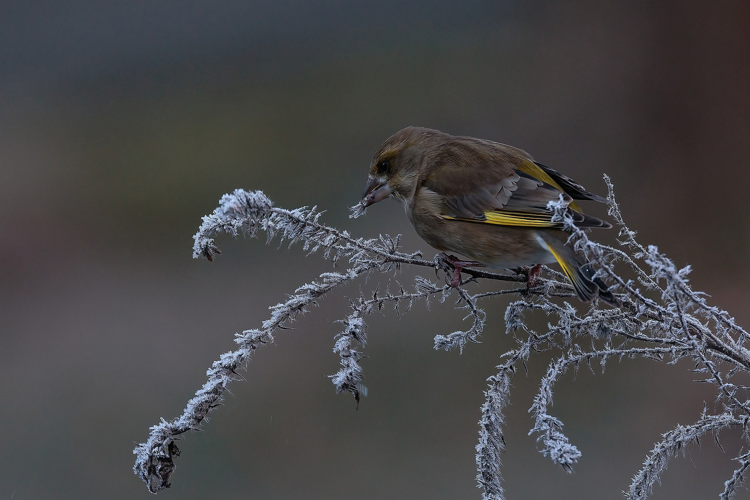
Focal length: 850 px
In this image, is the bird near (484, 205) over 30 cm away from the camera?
Yes
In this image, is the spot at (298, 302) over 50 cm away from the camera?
No
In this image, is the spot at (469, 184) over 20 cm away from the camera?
Yes
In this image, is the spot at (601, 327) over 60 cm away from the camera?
No
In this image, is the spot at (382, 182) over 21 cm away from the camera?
Yes
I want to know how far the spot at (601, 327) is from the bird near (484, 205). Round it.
approx 5 in
